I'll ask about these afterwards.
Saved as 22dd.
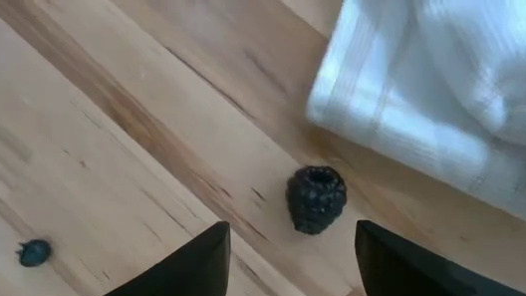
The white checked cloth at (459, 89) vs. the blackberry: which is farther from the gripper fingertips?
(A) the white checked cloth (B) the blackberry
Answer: (A)
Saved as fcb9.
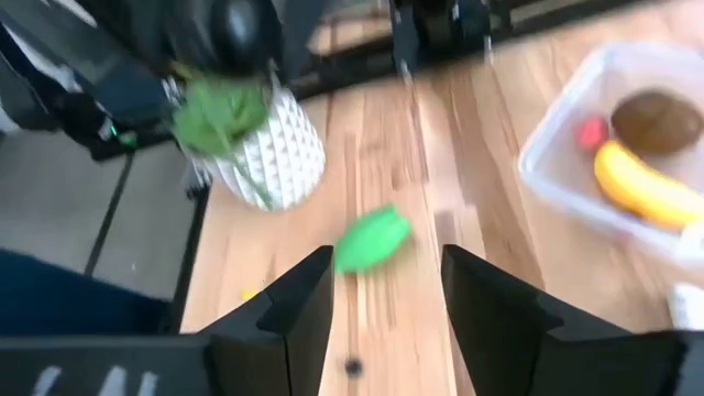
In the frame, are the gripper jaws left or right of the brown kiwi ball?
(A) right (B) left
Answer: (B)
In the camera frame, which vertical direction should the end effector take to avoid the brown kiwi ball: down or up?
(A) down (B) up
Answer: (A)
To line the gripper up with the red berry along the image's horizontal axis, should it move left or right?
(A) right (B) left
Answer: (A)
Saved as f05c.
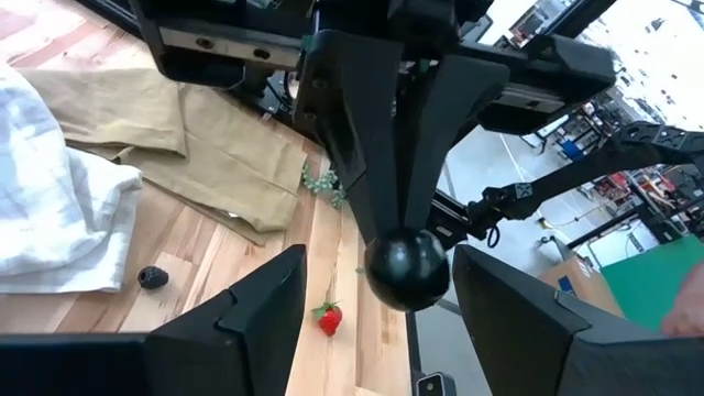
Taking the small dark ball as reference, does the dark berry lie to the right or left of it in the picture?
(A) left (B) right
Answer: (A)
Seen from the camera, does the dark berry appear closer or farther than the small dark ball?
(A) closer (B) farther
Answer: (B)
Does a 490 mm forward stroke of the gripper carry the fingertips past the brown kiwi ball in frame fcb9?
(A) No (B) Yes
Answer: (B)
